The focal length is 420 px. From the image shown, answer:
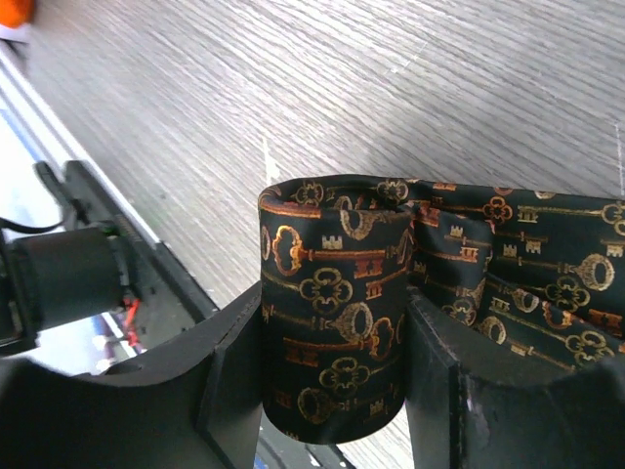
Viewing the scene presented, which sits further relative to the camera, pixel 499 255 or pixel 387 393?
pixel 499 255

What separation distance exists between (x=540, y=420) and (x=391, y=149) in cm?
12.7

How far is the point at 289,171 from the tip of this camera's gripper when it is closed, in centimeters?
7.3

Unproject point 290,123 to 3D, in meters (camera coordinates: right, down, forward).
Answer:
(-0.010, -0.050, 0.194)

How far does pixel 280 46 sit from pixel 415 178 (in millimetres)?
89

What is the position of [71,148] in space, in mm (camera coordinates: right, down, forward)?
(-200, -72, 365)

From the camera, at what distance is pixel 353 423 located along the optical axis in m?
0.11

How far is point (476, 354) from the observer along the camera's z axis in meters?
0.08

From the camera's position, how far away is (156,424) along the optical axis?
5.6 centimetres

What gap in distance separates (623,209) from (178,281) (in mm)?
245

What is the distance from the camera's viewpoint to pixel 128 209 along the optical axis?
31.4cm

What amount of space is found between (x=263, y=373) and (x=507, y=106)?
0.359 feet

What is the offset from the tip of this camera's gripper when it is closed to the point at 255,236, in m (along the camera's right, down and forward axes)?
(-0.037, -0.019, 0.075)

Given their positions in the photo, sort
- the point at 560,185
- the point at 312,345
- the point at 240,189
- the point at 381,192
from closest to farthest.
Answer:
1. the point at 312,345
2. the point at 560,185
3. the point at 381,192
4. the point at 240,189

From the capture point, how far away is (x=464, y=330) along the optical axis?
9.4 cm

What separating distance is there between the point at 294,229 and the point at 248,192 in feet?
0.43

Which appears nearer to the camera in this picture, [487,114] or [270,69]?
[487,114]

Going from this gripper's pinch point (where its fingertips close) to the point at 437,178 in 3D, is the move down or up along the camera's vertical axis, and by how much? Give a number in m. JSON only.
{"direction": "up", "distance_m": 0.040}

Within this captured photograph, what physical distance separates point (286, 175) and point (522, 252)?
0.11m

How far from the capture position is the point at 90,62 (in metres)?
0.32

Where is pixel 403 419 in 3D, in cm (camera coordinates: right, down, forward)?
(4.0, 8.0, 17.9)

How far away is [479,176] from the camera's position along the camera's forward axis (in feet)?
0.46

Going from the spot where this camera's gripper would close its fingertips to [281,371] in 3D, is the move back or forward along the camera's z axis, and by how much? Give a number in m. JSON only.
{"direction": "back", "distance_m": 0.042}

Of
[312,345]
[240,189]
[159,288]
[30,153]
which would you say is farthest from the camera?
[30,153]

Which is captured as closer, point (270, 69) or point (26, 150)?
point (270, 69)

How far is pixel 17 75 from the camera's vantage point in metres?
0.42

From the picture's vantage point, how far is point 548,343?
0.12m
